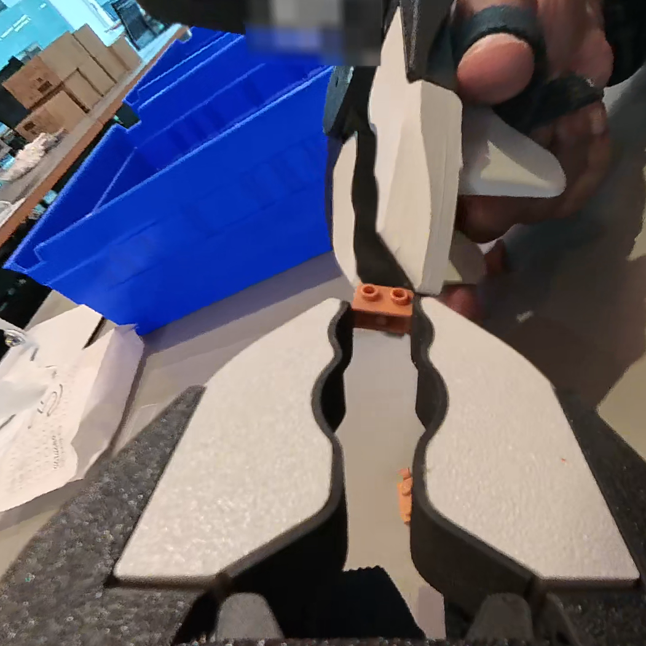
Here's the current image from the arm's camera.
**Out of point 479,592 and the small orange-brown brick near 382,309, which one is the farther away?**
small orange-brown brick near 382,309

